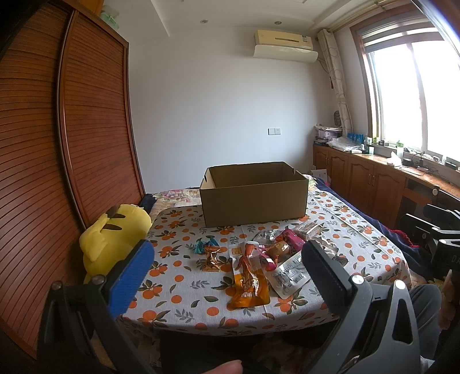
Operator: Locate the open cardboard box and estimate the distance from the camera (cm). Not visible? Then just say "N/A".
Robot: (253, 201), 47.2 centimeters
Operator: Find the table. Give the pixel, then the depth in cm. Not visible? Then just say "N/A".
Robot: (184, 276), 32.9 centimeters
